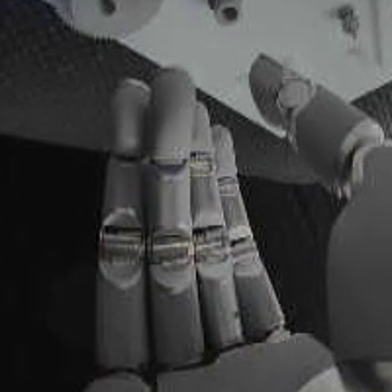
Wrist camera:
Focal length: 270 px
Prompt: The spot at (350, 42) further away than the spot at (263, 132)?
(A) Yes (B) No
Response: B

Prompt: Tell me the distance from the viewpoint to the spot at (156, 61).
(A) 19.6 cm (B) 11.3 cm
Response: A

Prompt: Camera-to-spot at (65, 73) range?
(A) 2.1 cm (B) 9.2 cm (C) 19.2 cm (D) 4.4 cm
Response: C

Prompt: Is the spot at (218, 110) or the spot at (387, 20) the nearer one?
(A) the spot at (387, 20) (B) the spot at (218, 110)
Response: A

